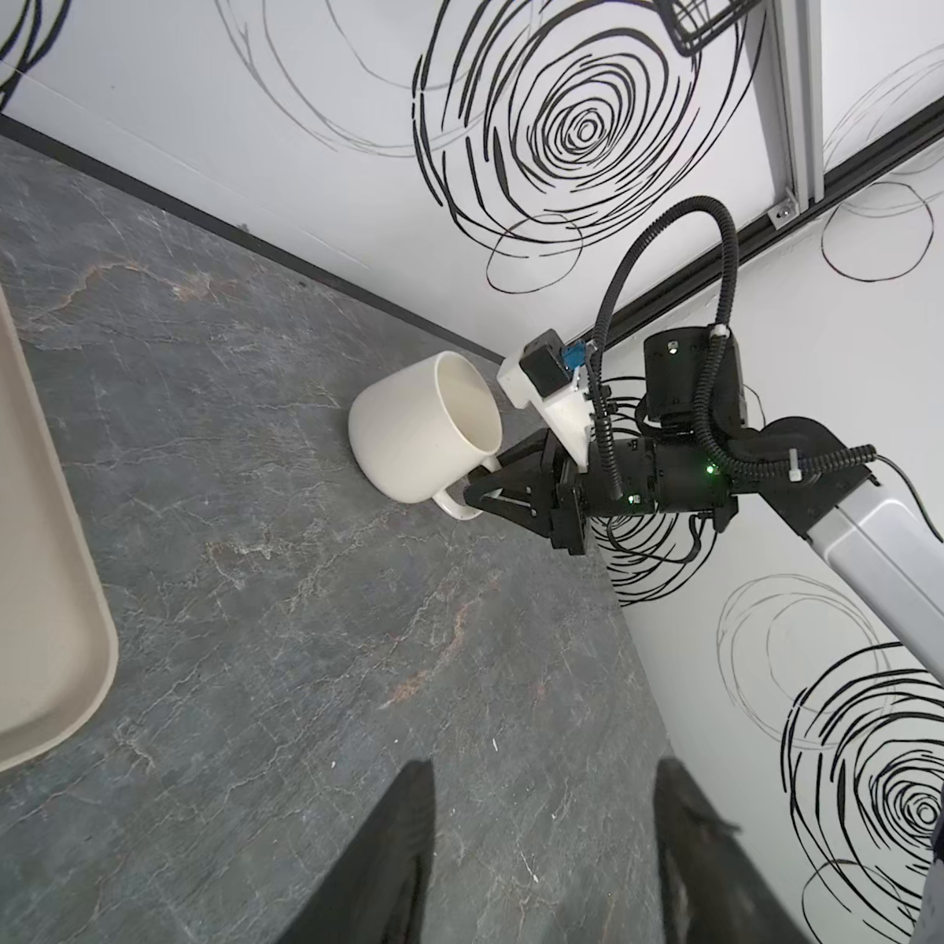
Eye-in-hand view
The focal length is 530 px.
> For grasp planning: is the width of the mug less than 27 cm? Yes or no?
yes
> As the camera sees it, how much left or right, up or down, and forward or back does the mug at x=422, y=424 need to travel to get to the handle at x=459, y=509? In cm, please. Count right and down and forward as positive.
(0.9, 6.1, 10.3)
